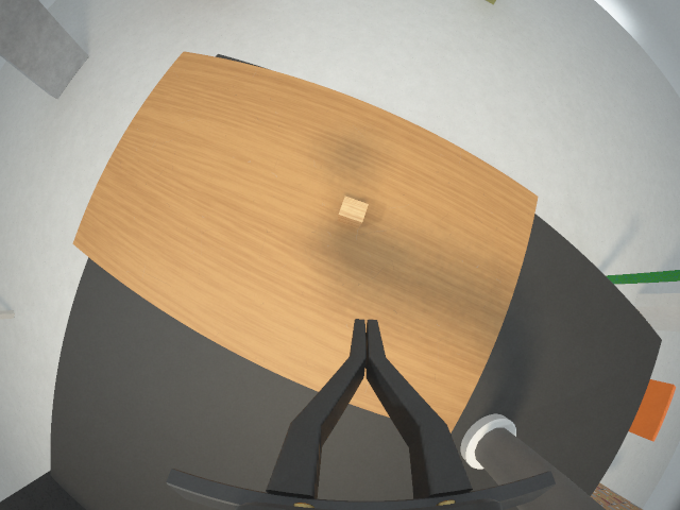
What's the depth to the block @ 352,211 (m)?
Around 0.319 m.

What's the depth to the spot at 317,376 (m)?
Around 0.333 m.

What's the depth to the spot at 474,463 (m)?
Around 0.309 m.

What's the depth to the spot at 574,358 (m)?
Around 0.354 m.

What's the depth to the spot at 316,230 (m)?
Around 0.351 m.

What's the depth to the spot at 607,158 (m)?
Around 1.172 m.

